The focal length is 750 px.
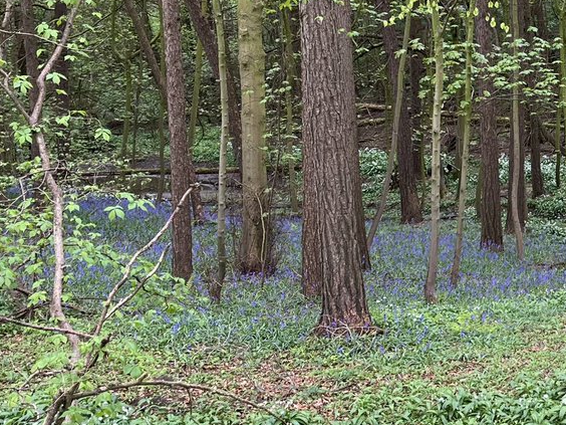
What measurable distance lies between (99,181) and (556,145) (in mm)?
14224

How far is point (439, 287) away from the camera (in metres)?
13.5

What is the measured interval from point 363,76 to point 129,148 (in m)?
9.34

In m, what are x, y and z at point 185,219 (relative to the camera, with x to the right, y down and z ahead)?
(-1.50, 0.09, 12.09)

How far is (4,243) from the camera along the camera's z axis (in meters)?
4.15

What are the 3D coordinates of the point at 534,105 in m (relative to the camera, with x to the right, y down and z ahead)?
(7.99, -3.37, 23.04)

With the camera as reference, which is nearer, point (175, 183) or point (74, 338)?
point (74, 338)

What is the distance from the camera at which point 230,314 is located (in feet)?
35.2

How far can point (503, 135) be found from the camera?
26.9 meters

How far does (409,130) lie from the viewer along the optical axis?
19.8m

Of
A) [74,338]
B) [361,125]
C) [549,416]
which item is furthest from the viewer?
[361,125]

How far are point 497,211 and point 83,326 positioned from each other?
1414cm

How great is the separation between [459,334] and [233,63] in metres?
17.3

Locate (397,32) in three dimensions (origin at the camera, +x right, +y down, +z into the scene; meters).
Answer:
(3.12, -4.87, 19.89)

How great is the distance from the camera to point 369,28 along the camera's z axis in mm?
23772

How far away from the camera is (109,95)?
29.3 metres

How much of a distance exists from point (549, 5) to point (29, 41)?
23.6 meters

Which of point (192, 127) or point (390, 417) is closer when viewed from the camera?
point (390, 417)

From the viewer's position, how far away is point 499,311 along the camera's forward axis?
35.7 feet

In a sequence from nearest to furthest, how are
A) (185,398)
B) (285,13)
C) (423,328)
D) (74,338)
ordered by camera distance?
(74,338), (185,398), (423,328), (285,13)

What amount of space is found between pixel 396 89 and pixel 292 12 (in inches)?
240

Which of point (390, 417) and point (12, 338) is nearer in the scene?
point (390, 417)

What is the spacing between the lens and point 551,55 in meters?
26.2
